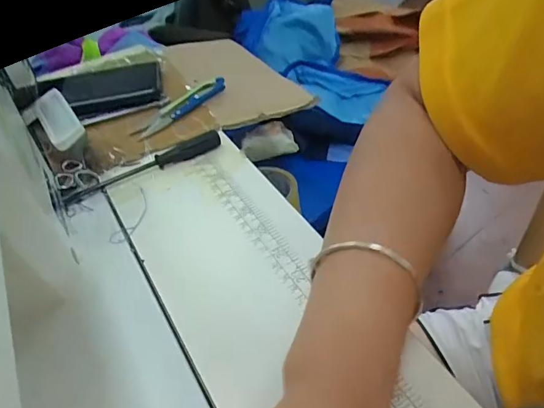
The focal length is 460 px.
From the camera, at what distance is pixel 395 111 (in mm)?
288

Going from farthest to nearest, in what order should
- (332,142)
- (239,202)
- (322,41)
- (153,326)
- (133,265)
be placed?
(322,41) > (332,142) > (239,202) > (133,265) > (153,326)

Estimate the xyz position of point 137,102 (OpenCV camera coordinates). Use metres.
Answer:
(-0.135, -0.102, 0.461)

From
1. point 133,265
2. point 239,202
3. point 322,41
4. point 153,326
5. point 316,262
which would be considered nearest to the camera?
point 316,262

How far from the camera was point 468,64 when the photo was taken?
0.795 feet

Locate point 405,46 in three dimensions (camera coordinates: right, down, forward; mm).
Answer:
(269, -316, 928)

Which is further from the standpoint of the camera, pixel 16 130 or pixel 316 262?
pixel 16 130

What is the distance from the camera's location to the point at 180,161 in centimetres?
41.6

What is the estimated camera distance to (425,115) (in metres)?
0.285

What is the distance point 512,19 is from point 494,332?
0.967ft

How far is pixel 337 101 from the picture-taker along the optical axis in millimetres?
834

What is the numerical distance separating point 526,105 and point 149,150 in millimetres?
308

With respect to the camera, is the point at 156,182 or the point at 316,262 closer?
the point at 316,262

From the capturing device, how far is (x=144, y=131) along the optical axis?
44.1 cm

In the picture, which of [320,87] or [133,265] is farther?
[320,87]

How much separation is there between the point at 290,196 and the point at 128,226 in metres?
0.318

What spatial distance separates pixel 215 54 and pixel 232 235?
321 mm

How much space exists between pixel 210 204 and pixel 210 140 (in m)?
0.070

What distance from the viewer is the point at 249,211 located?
1.179 ft

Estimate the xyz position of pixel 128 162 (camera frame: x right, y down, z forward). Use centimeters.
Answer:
(-13.0, -3.8, 41.5)

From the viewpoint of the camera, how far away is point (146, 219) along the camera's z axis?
362mm

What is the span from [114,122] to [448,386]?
1.197 ft

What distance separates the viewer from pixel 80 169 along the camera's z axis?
0.405 metres
